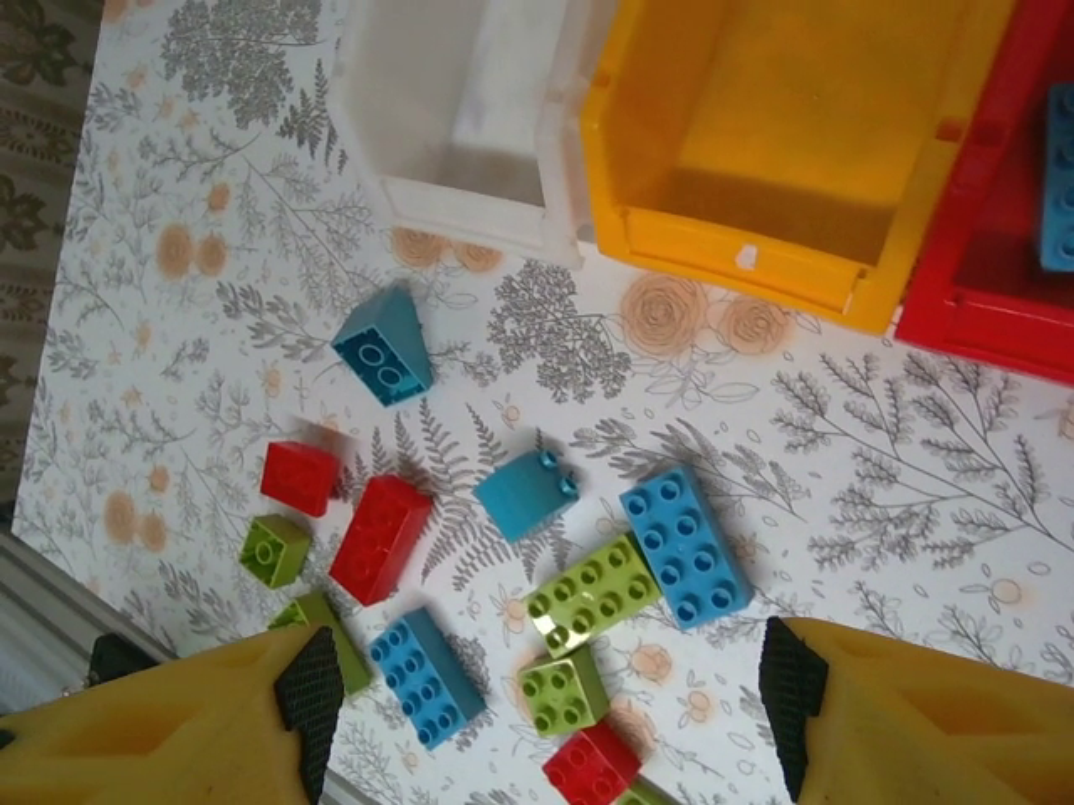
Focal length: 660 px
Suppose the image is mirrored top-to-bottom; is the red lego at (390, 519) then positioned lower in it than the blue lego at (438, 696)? yes
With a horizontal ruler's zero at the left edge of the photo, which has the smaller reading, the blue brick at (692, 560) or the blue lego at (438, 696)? the blue lego
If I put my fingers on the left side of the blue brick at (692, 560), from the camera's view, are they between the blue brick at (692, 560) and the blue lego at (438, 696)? yes
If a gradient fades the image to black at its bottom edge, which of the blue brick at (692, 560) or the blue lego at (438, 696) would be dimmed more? the blue lego
